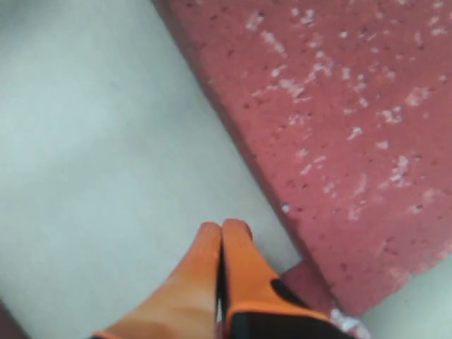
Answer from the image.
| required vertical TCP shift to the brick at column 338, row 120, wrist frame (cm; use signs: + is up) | 4.4 |
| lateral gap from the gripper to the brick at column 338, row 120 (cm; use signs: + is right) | 3.5 |
